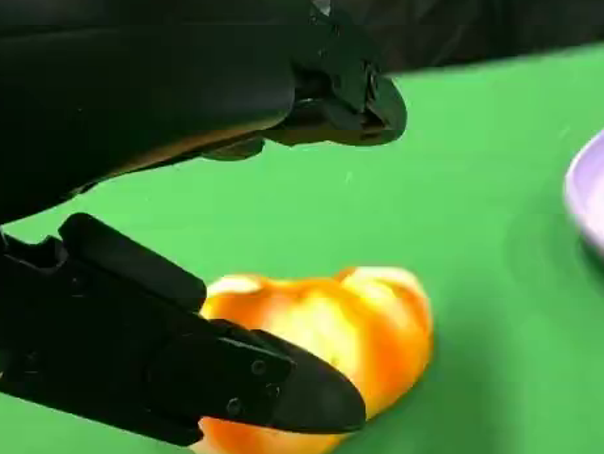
Which has the larger depth value, the spot at pixel 330,452 or the spot at pixel 258,242?
Answer:
The farther one is the spot at pixel 258,242.
Please tell me whether the spot at pixel 257,238 or the spot at pixel 88,323 is farther from the camera.
Answer:
The spot at pixel 257,238 is the farther one.
Which is nearer in depth, the spot at pixel 51,396 or the spot at pixel 464,198?
Answer:
It's the spot at pixel 51,396.
Find the distance between the spot at pixel 150,373 and the camera.
Answer:
Depth: 0.093 metres.
If you measured straight from the spot at pixel 150,373 to the spot at pixel 257,238 with a ruler, what would you get?
Answer:
Roughly 0.231 metres in a straight line.
How distant is the spot at pixel 330,452 from the spot at pixel 51,396?
Answer:
0.110 metres or so.
Based on this photo, what's the distance between the spot at pixel 464,198 and the spot at pixel 258,242?
Answer:
Around 0.123 metres.
